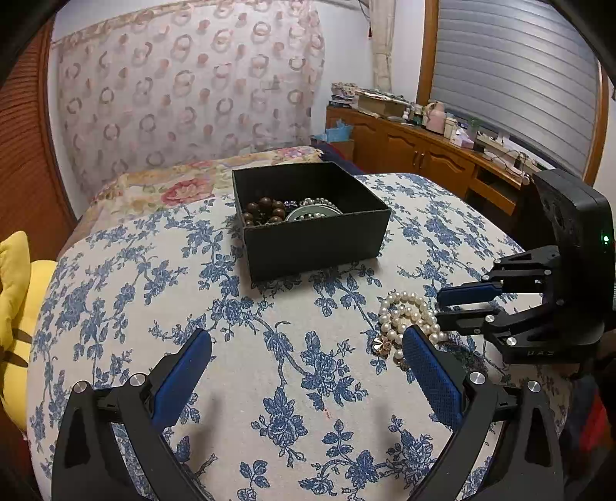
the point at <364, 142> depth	6ft.
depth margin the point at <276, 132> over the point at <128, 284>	6ft.
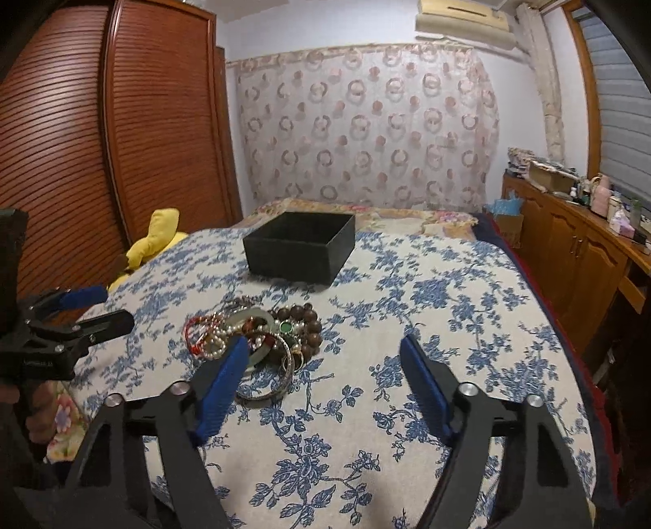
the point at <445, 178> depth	6ft.
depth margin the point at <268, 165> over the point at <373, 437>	7ft.
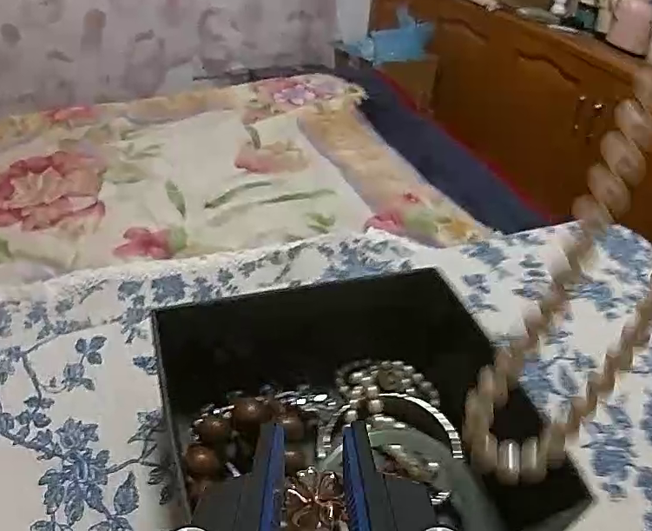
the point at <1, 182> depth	3ft.
